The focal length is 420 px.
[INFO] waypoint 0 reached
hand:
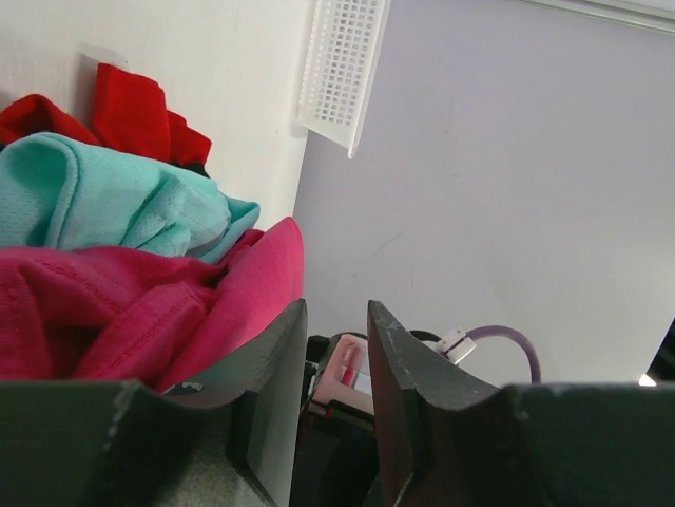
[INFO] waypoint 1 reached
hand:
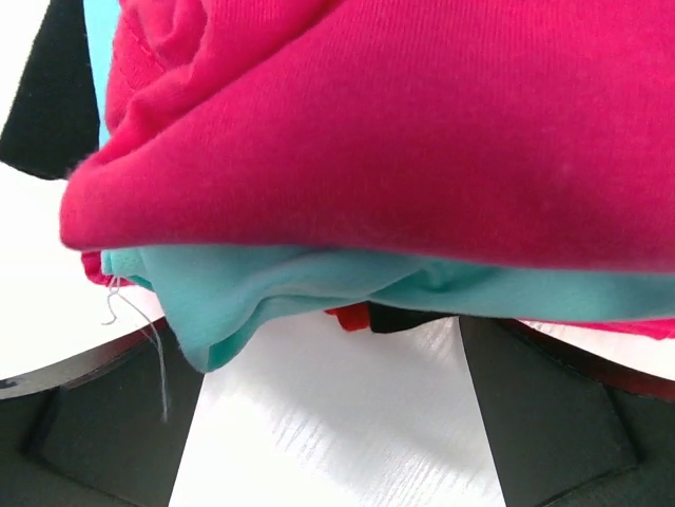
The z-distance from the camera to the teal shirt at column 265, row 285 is 0.067 metres.
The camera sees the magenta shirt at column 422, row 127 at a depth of 0.049 metres.
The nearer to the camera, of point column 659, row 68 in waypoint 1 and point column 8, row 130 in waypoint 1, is point column 659, row 68 in waypoint 1.
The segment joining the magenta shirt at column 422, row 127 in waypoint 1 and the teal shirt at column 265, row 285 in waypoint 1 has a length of 0.034 metres.
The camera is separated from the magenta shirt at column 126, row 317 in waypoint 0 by 0.106 metres.
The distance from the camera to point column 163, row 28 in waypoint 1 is 0.060 metres.
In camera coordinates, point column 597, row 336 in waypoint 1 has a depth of 0.146 metres.
